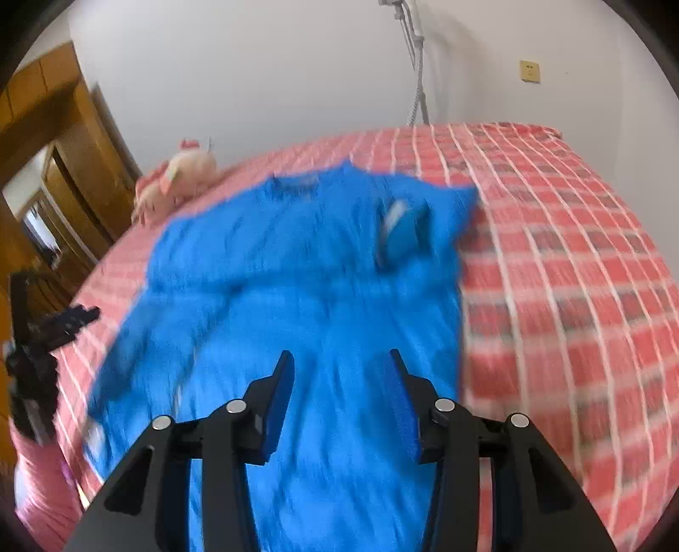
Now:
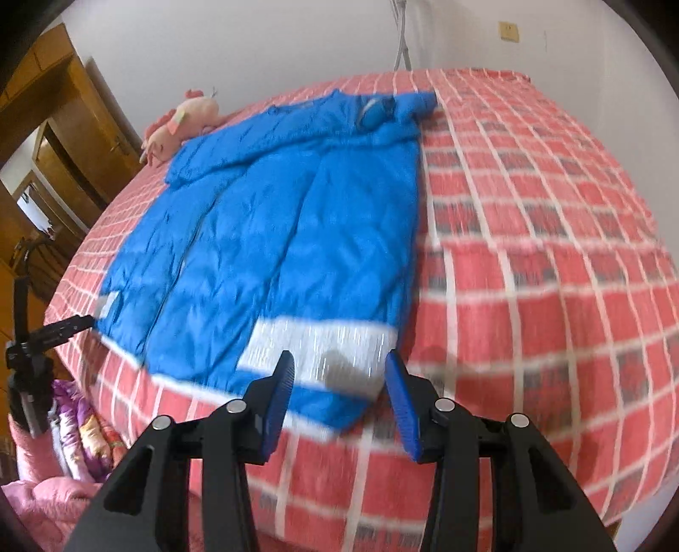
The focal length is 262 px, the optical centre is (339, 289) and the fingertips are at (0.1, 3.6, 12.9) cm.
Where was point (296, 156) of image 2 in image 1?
[292, 305]
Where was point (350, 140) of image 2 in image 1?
[366, 287]
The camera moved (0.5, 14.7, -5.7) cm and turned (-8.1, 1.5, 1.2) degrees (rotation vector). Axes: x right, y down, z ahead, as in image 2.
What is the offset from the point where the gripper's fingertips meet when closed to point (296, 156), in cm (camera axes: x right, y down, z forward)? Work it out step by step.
In image 1: (292, 305)
Lens distortion: too large to triangulate
Depth ≈ 28.7 cm
Right of the camera ≈ -5.4 cm
Down from the camera ≈ -16.2 cm
Offset = (right, down, depth) - fingertips = (-5.4, -16.2, 28.7) - (0.1, 3.6, 12.9) = (-5.5, -19.8, 15.8) cm
Between the fingers? no
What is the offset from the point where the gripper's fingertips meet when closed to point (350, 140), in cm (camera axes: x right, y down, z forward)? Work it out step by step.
In image 1: (366, 287)
Lens distortion: too large to triangulate
Depth ≈ 28.2 cm
Right of the camera ≈ 1.3 cm
Down from the camera ≈ -18.2 cm
Offset = (right, down, depth) - fingertips = (1.3, -18.2, 28.2) - (0.1, 3.6, 12.9) = (1.2, -21.8, 15.3) cm
Between the fingers? no
